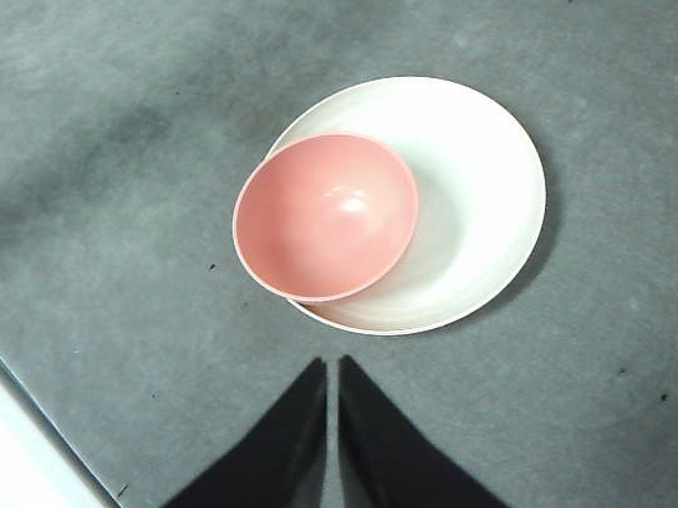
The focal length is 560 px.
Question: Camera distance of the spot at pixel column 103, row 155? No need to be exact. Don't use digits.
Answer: Four hundred eighty-eight millimetres.

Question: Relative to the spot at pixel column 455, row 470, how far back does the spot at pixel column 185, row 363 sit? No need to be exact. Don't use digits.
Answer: Three hundred eleven millimetres.

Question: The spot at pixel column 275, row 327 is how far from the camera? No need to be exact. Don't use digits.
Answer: Three hundred eighty-nine millimetres.

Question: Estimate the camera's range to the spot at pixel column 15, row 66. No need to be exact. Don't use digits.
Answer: Five hundred sixty-five millimetres.

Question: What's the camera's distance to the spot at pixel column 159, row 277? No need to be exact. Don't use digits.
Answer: Four hundred twenty-four millimetres.

